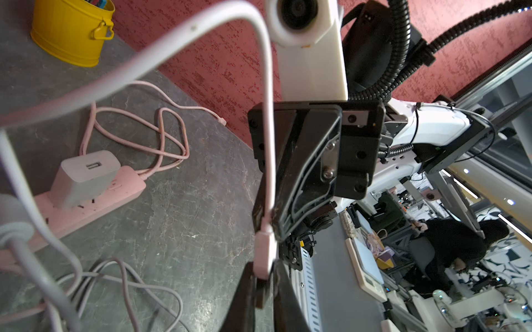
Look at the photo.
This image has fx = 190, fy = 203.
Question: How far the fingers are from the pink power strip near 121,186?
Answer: About 10.2 in.

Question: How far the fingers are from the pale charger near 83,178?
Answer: About 8.0 in.

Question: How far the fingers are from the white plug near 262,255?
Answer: About 0.6 in.

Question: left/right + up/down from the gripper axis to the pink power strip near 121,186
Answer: Left: 7.8 in, down: 2.2 in.

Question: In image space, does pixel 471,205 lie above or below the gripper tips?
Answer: Above.

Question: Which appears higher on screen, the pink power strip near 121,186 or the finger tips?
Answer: The pink power strip near 121,186.

